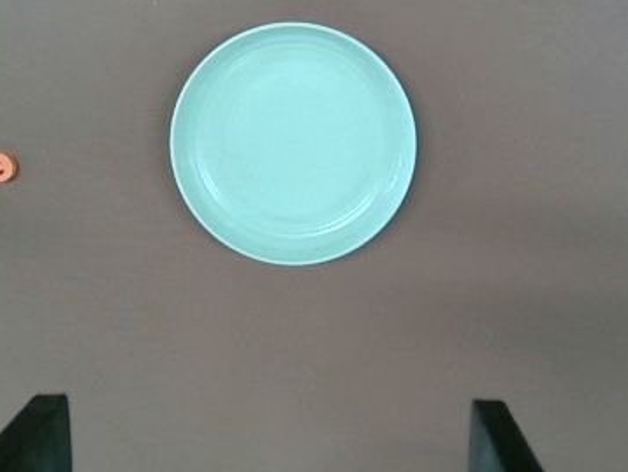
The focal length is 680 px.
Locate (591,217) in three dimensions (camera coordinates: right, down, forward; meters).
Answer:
(0.238, -0.016, 0.579)

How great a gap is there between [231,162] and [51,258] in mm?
186

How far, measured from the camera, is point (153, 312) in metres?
0.620

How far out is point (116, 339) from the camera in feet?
2.065

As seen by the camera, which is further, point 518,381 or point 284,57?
point 518,381

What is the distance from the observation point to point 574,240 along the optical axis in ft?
1.921

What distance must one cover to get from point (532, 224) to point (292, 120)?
22.3 centimetres

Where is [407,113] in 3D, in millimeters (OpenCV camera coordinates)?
(74, -97, 533)

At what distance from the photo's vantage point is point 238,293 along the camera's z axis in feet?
2.006

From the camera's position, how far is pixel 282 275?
605mm

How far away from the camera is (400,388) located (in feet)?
2.075

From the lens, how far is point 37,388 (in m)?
0.648

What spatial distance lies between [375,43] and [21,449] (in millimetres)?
469

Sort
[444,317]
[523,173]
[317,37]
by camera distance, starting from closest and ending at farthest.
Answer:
[317,37], [523,173], [444,317]

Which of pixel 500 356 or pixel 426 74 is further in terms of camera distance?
pixel 500 356

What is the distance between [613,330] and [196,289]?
14.59 inches

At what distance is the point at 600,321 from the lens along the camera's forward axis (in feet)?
1.989

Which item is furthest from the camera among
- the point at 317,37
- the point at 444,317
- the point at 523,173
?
the point at 444,317

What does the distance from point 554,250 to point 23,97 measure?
1.547 feet

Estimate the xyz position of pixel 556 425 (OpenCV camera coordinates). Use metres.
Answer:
(0.222, 0.172, 0.637)

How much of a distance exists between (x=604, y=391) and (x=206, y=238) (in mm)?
382

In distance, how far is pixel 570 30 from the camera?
0.533 m
